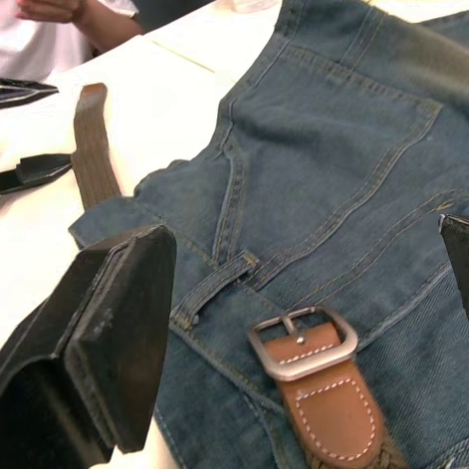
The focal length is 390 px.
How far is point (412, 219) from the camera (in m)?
0.223
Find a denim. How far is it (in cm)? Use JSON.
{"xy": [370, 122], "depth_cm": 29.4}
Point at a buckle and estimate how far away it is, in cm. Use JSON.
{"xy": [289, 371], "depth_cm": 15.4}
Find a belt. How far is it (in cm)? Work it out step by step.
Position in the image: (337, 419)
Opposite edges: (288, 413), (364, 383)
Apparent span = √((364 - 288)² + (413 - 383)²) = 82 px
True span ≈ 3.2 cm
Distance = focal length · true span / apparent span = 390 · 3.2 / 82 = 15.2 cm
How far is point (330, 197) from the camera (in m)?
0.252
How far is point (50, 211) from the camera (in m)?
0.319
